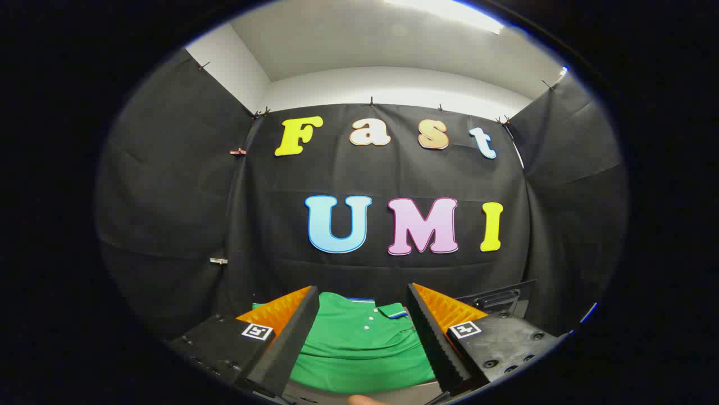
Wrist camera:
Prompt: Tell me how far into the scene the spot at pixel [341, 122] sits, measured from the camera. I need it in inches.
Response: about 39.0 inches

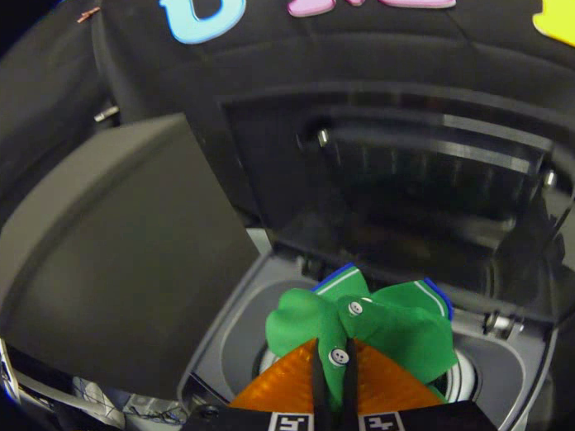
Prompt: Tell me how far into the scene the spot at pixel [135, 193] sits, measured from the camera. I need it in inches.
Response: about 9.5 inches

